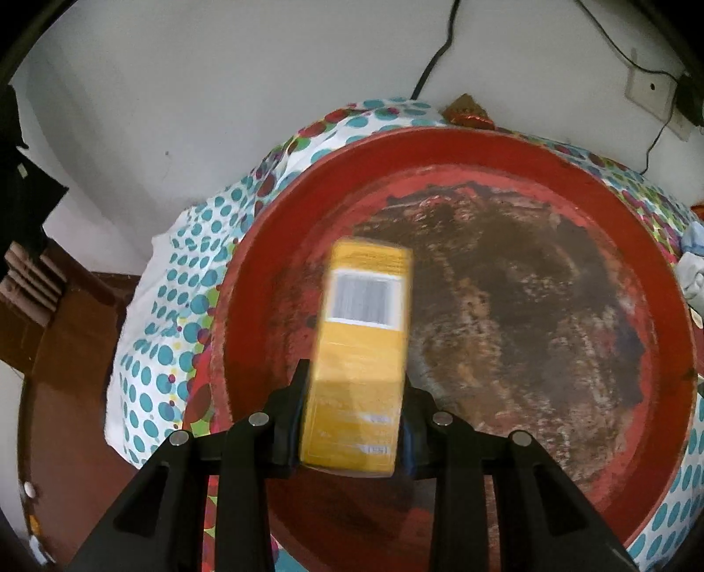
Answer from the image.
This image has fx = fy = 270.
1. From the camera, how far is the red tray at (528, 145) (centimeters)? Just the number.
17.4
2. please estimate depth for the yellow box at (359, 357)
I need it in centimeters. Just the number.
8.7
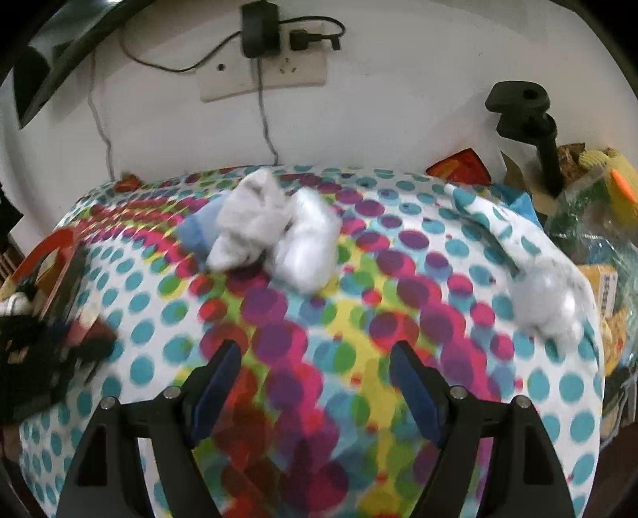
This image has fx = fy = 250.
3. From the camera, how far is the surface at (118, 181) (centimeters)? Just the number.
35.7
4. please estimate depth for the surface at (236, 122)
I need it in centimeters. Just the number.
27.3
